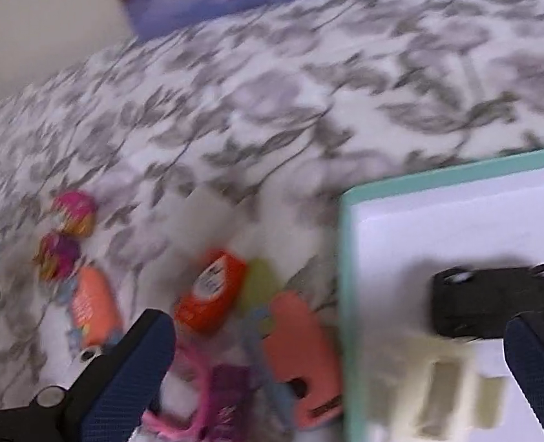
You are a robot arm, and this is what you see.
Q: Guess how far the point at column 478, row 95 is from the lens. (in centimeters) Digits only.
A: 23.7
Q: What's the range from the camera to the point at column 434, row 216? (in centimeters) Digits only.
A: 20.7
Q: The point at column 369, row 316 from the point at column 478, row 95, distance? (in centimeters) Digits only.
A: 16.9
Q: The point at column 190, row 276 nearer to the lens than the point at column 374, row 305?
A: No.
